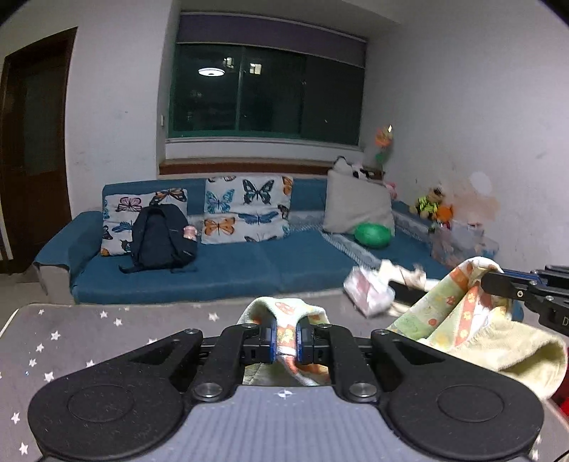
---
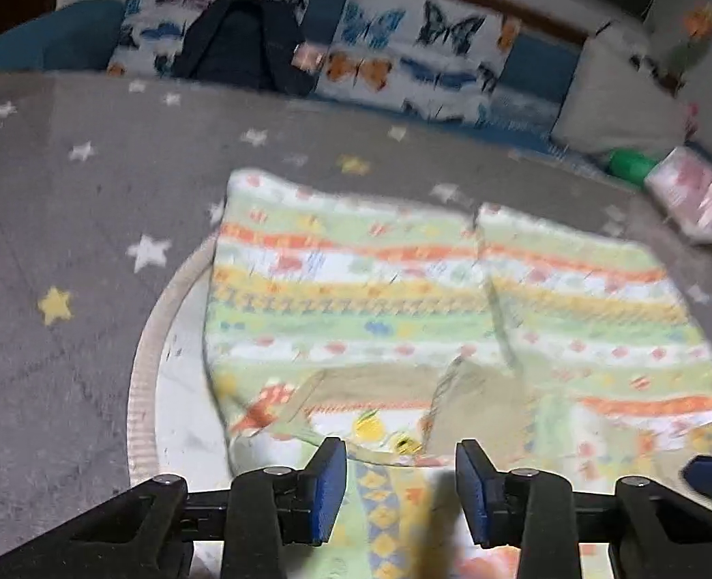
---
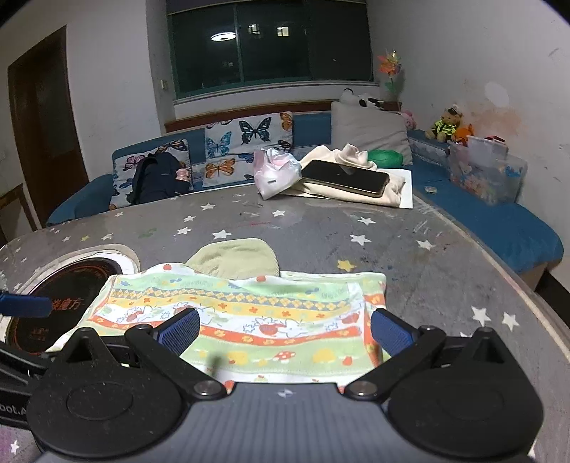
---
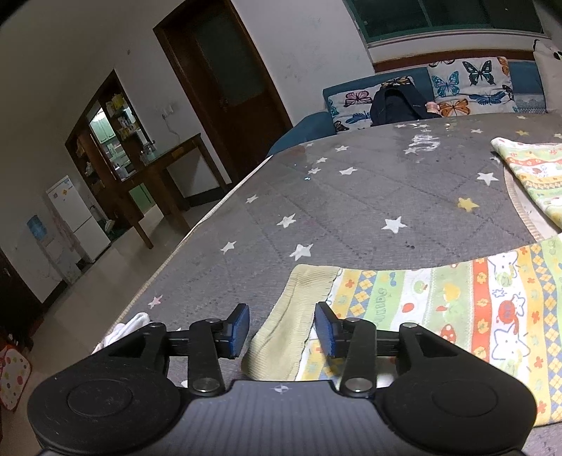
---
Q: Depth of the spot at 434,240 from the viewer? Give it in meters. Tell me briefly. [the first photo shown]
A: Estimated at 1.51 meters.
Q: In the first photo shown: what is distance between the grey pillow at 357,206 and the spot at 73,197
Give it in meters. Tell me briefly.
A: approx 2.13 meters
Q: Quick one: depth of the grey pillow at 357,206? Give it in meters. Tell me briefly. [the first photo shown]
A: The grey pillow at 357,206 sits about 1.67 meters away.
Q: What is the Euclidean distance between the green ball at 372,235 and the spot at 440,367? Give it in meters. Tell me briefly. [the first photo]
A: About 1.55 meters apart.
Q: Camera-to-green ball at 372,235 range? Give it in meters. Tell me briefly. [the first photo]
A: Approximately 1.54 meters.
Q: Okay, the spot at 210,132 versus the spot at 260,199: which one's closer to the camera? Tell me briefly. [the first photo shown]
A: The spot at 260,199 is the nearer one.
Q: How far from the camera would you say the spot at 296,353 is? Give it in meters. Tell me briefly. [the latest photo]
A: I'd say 0.15 meters.
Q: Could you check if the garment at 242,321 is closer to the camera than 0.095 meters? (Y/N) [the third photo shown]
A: N
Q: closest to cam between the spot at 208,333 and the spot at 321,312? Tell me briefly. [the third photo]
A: The spot at 208,333 is the nearer one.
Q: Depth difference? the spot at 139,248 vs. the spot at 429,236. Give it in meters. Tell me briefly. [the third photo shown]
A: The spot at 139,248 is 0.05 meters farther back.
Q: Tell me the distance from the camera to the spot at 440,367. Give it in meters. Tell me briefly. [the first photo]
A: Estimated at 0.06 meters.
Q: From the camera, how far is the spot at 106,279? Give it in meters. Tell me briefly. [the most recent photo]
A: I'd estimate 2.56 meters.
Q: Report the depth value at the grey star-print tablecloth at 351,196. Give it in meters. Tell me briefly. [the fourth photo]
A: Depth: 0.29 meters.
